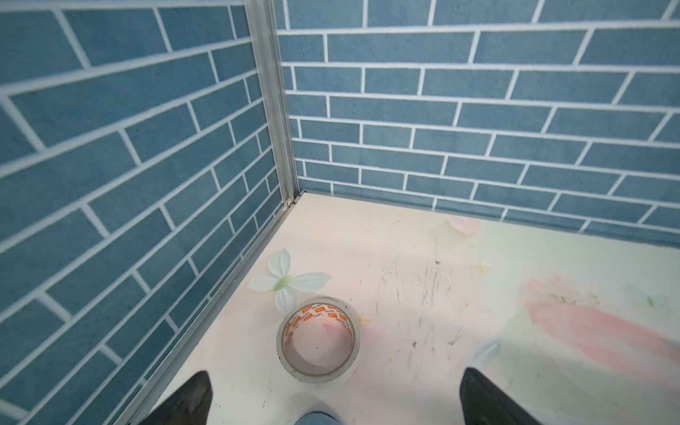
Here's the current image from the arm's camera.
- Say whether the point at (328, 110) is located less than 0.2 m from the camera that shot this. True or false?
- False.
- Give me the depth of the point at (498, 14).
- About 0.345 m.
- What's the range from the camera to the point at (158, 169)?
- About 0.285 m.
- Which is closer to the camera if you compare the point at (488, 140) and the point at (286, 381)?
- The point at (286, 381).
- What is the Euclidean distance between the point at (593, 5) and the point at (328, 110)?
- About 0.356 m.
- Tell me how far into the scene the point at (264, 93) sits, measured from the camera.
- About 0.460 m.
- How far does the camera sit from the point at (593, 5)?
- About 0.318 m.
